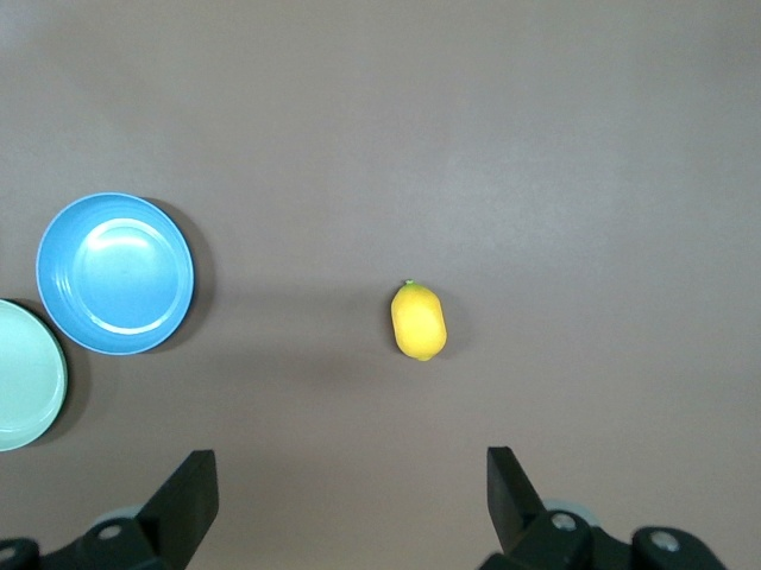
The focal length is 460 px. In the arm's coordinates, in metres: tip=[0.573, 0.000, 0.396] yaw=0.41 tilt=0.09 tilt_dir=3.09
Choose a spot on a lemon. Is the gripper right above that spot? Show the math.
Lemon: pixel (416, 305)
Spot straight below the gripper: (396, 317)
Offset right in the image ≈ 0.022 m
Offset up in the image ≈ 0.015 m
Image right, in the arm's axes = (cos(yaw), sin(yaw)) = (cos(0.41), sin(0.41)) = (0.917, 0.399)
Image up, in the arm's axes = (-sin(yaw), cos(yaw)) = (-0.399, 0.917)
Move = offset right × image right + offset up × image up = 0.022 × (0.917, 0.399) + 0.015 × (-0.399, 0.917) = (0.014, 0.023) m
New position = tip + move = (0.573, 0.000) + (0.014, 0.023) = (0.587, 0.023) m
Length of the move = √(0.014² + 0.023²) = 0.027 m
Lined up (within 0.02 m)? 0.027 ≥ 0.02, so no
